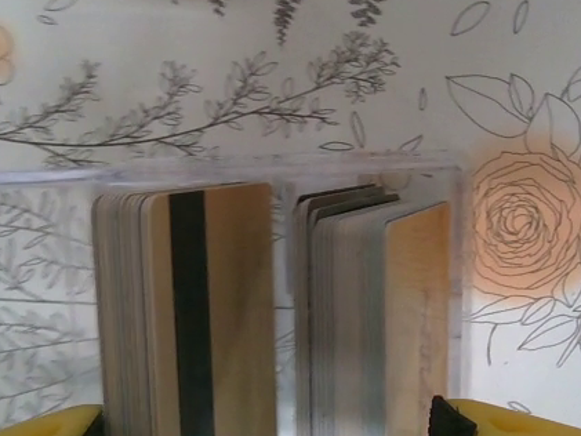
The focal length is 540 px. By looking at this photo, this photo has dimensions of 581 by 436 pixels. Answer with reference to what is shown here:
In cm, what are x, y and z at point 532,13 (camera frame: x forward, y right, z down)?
(14.6, 6.5, -5.5)

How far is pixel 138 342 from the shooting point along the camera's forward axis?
3.36 inches

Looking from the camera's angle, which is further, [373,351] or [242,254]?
[242,254]

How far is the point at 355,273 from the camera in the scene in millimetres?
95

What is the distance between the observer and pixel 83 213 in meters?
0.148

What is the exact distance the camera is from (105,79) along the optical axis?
0.474 ft

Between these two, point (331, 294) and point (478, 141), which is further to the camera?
point (478, 141)

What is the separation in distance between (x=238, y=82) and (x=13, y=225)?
75mm

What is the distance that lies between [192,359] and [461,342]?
90 millimetres

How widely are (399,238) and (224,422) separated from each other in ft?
0.161

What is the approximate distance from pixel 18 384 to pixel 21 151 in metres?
0.067

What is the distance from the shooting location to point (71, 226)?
0.148 metres

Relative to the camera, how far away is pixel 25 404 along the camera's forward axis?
15.3 cm

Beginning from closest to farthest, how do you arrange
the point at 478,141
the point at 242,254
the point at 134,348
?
the point at 134,348 → the point at 242,254 → the point at 478,141

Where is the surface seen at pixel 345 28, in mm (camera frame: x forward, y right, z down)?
(145, 15, -51)

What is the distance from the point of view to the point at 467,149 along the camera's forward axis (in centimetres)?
14.9

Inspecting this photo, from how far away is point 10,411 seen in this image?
0.153 m

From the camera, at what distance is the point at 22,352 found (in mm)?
151

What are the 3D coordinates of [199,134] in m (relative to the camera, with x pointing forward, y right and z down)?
(0.147, -0.025, -0.023)

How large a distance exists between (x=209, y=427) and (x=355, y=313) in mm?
34

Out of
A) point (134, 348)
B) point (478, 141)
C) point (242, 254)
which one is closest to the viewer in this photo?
point (134, 348)

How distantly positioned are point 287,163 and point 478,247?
58 millimetres
